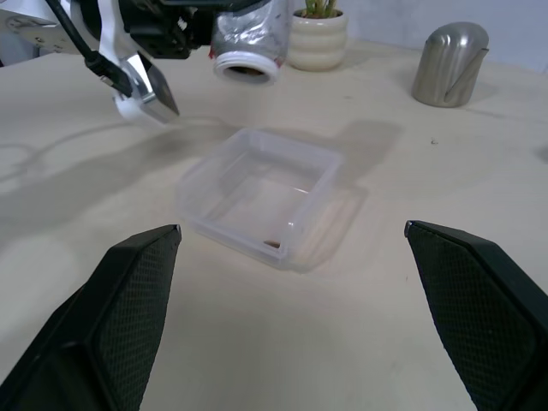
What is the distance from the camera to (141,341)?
7.1cm

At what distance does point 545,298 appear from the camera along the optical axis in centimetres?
6.1

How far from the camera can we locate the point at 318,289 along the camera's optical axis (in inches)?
8.95

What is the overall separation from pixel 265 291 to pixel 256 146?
169 millimetres

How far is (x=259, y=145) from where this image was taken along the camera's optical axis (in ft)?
1.137

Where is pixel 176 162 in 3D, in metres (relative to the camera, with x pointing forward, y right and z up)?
(0.344, -0.093, 0.045)

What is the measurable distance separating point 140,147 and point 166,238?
0.305 meters

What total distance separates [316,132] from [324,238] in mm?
165

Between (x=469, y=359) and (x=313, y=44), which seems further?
(x=313, y=44)

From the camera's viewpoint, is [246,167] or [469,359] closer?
[469,359]

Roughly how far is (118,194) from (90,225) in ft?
0.133

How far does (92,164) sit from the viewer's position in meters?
0.346

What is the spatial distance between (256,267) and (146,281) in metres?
0.172

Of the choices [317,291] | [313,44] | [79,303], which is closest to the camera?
[79,303]

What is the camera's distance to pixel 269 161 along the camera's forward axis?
1.119ft

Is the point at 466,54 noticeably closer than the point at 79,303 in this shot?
No

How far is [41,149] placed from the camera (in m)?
0.371

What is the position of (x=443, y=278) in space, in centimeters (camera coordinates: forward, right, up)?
(8.3, 4.3, -1.8)

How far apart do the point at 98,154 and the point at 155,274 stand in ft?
1.071

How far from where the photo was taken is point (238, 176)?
324 millimetres

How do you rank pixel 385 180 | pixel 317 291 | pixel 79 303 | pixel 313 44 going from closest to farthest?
1. pixel 79 303
2. pixel 317 291
3. pixel 385 180
4. pixel 313 44

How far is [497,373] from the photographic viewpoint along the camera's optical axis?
2.51 inches

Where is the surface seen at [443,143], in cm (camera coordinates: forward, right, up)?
(36.9, 19.3, 6.9)
